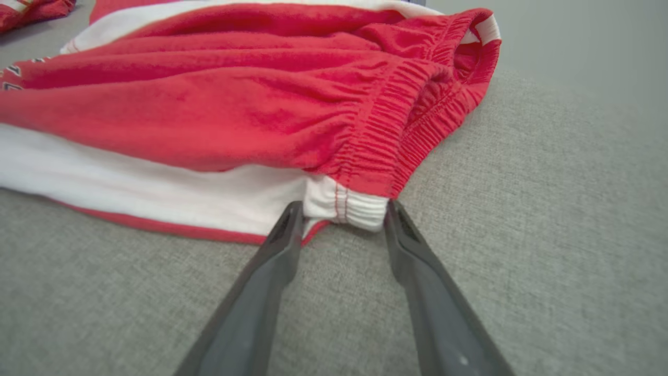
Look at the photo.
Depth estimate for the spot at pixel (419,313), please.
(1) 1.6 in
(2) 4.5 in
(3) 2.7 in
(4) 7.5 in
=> (3) 2.7 in
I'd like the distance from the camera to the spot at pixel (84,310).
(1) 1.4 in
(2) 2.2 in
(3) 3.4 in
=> (3) 3.4 in
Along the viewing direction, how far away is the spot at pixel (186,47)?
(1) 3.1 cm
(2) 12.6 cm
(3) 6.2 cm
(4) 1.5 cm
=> (2) 12.6 cm
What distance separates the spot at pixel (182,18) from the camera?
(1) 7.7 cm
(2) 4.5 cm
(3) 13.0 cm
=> (3) 13.0 cm
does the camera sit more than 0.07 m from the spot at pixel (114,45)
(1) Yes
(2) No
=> (1) Yes
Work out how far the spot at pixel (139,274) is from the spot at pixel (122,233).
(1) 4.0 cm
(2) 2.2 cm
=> (2) 2.2 cm
